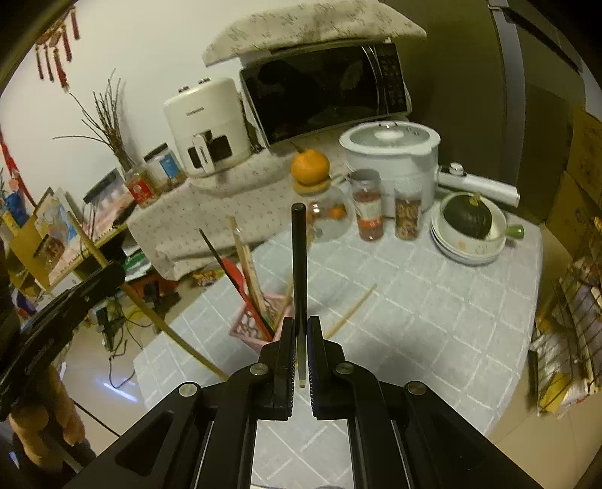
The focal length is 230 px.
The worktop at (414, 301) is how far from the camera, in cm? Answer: ~35.7 centimeters
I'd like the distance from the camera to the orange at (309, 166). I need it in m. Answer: ~0.418 meters
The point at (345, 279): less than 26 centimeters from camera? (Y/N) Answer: N
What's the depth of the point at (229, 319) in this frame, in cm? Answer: ~43.8 centimeters
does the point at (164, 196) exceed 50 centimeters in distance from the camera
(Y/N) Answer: Y
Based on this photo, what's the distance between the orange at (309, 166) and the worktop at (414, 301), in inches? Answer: ~12.3 inches
